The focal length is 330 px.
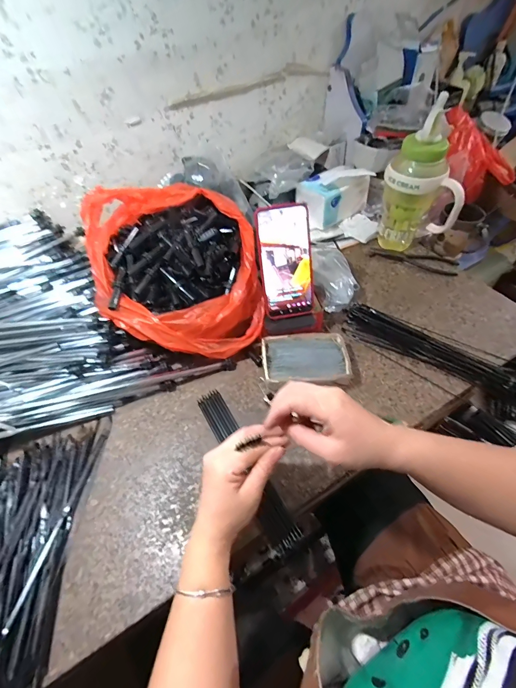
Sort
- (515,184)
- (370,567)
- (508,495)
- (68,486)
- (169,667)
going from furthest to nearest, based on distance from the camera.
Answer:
(515,184) > (370,567) > (68,486) > (508,495) > (169,667)

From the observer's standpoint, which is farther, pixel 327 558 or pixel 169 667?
pixel 327 558

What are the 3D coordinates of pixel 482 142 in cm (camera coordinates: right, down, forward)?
(53.6, -48.3, 78.0)

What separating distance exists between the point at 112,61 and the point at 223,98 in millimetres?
218

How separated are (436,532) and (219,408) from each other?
37.3cm

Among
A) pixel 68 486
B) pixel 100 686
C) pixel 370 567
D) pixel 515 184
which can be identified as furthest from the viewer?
pixel 515 184

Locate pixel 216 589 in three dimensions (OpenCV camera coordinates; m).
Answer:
(-0.038, 0.224, 0.297)

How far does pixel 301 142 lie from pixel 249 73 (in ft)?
0.660

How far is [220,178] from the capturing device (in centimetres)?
64.9

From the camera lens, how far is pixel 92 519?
40.6 centimetres

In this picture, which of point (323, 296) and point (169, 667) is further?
point (323, 296)

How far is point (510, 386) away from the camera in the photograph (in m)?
0.491

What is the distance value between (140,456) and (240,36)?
76.5 centimetres

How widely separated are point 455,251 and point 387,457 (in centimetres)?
68.4

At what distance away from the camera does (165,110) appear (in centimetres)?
62.7

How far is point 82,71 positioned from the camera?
52.6 cm

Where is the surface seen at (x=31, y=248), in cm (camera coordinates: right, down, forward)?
(-42.8, -18.1, 61.6)

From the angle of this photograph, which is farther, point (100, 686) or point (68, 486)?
point (100, 686)

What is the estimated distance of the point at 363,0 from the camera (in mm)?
704

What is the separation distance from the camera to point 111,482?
43.1 centimetres

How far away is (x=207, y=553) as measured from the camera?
11.96 inches

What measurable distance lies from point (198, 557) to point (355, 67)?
1.029 meters

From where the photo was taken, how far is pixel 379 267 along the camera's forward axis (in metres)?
0.696
